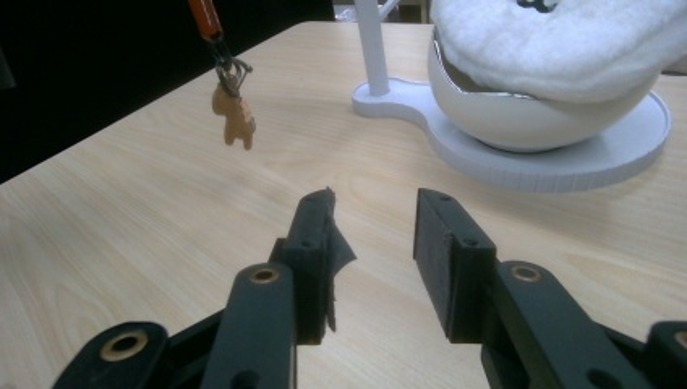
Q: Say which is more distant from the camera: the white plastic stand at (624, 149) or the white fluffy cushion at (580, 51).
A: the white plastic stand
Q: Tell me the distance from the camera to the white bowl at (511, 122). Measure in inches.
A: roughly 8.0 inches
